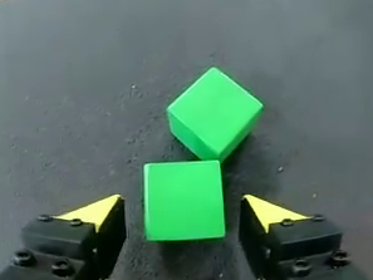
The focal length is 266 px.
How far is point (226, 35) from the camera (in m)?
0.169
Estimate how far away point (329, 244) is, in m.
0.062
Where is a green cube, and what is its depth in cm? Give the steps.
Location: (185, 201)
Edges: (143, 202), (223, 199)
Size in the image = √((223 - 143)² + (202 - 199)²) = 80 px
Actual size ≈ 2.9 cm
Distance = focal length × actual size / size in the image = 266 × 2.9 / 80 = 9.6 cm
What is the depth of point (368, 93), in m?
0.149
